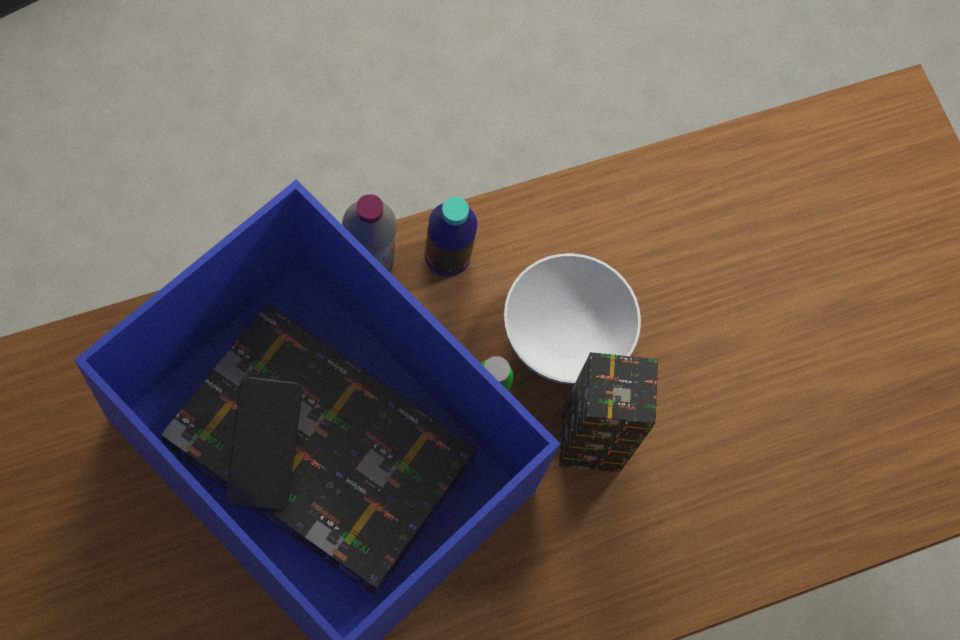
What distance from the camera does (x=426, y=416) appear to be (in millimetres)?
1663

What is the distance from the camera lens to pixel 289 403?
1.606 metres

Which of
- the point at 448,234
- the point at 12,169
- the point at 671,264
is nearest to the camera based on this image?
the point at 448,234

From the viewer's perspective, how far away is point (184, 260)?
268.8 centimetres

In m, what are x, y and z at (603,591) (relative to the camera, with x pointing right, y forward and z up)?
(0.141, 1.672, -0.309)

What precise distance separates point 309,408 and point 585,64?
1439mm

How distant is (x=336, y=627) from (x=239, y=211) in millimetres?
1259

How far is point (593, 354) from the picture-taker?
60.77 inches

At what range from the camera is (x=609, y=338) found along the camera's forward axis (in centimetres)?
176.2

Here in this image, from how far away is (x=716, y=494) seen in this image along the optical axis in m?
1.722

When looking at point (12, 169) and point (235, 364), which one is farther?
point (12, 169)

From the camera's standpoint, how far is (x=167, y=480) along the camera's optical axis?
162.7 centimetres

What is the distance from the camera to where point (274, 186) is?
275.3 cm

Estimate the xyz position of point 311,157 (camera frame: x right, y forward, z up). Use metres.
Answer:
(-0.319, 2.779, 0.307)

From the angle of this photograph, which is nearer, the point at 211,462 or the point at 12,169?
the point at 211,462

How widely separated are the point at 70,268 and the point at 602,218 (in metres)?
1.224

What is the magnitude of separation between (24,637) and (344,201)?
1.308m
